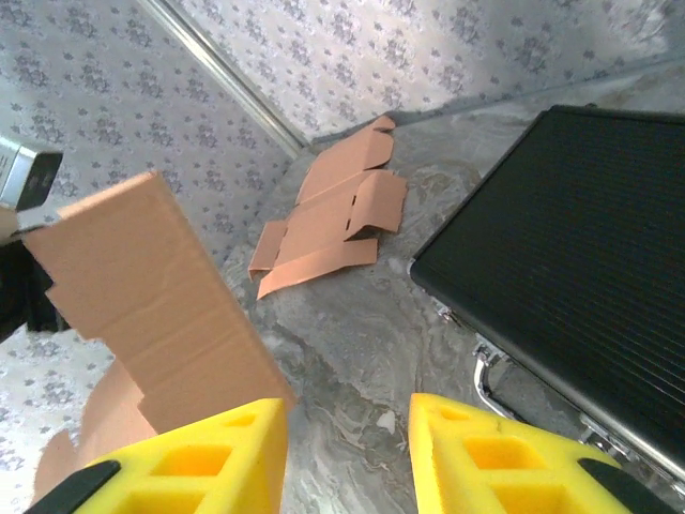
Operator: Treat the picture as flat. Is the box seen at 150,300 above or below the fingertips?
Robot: above
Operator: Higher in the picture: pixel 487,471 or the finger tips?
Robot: the finger tips
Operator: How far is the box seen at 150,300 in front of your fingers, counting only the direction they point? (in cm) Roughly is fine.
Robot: 5 cm
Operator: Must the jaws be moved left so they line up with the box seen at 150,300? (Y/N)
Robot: Y
